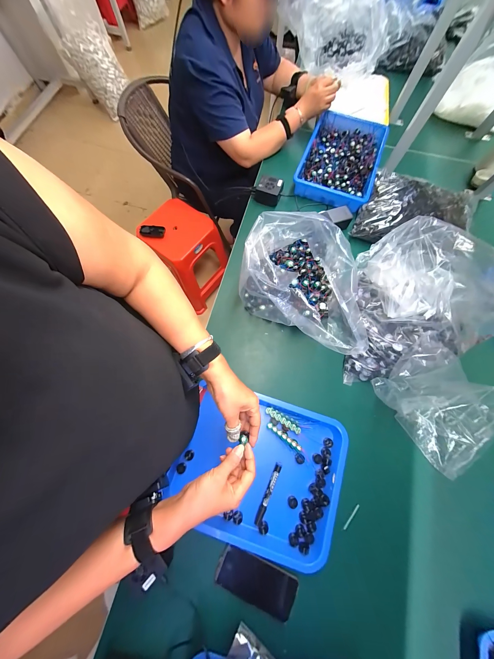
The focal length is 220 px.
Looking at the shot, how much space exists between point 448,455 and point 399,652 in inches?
14.21

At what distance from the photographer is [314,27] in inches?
35.48

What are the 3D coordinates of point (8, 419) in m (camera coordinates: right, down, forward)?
(-0.156, 0.059, 0.142)

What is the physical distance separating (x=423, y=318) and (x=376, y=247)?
0.591ft

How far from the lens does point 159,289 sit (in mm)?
307

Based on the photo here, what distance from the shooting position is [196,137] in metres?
0.851

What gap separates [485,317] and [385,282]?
10.60 inches

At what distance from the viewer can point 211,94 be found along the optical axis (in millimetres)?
675

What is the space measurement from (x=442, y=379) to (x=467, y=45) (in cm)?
76.5

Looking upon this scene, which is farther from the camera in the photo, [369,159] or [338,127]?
[338,127]

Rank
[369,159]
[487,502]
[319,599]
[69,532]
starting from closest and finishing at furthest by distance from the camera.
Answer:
[69,532] < [319,599] < [487,502] < [369,159]

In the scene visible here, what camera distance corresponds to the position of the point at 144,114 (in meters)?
1.046

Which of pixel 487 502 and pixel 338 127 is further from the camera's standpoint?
pixel 338 127

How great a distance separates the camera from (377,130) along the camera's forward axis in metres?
0.767

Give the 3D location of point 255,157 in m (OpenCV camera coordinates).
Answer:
(0.030, -0.635, 0.797)

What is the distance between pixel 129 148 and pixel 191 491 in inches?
110.76

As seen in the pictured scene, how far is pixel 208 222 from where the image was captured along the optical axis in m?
1.043

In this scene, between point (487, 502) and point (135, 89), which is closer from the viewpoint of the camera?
point (487, 502)

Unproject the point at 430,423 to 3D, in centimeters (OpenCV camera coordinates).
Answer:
(45.5, 23.4, 53.7)

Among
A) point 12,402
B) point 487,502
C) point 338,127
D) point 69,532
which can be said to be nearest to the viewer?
point 12,402

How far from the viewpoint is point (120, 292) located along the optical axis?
288 mm

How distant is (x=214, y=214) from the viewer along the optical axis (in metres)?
1.145

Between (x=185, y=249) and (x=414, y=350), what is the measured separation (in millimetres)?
992
